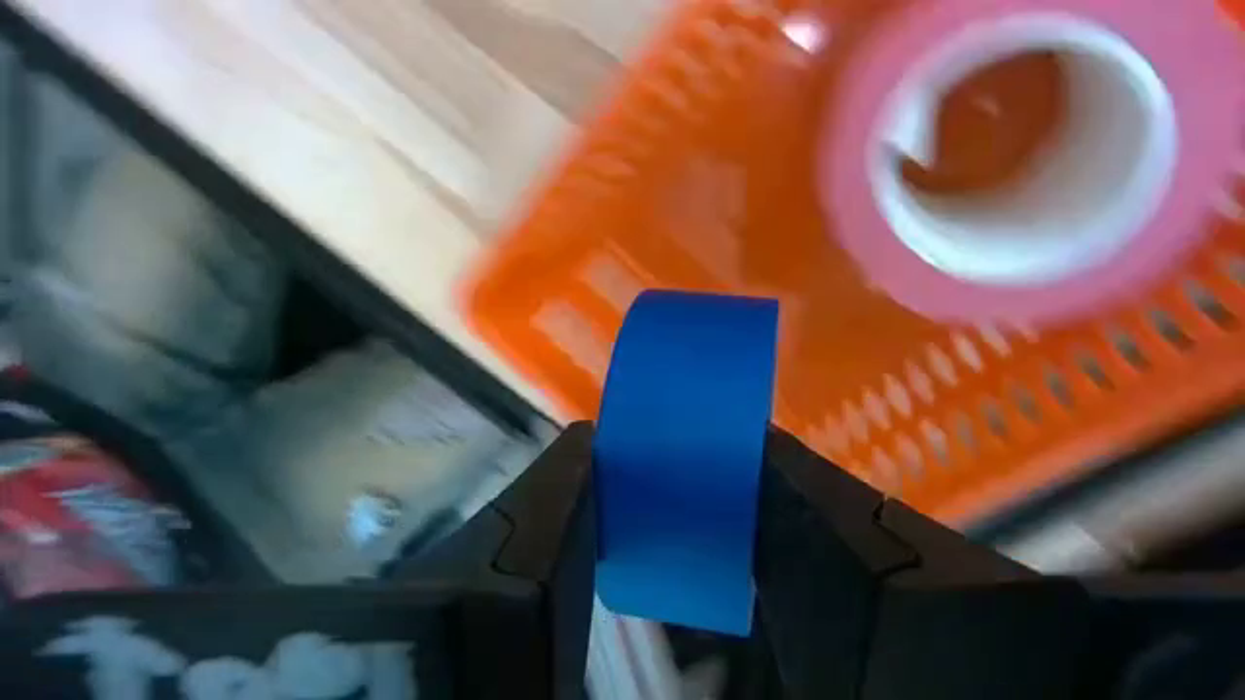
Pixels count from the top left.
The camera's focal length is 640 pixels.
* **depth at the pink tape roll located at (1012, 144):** 142 mm.
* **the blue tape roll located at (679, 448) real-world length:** 51 mm.
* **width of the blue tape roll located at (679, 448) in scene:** 24 mm.
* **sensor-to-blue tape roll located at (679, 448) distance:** 90 mm.
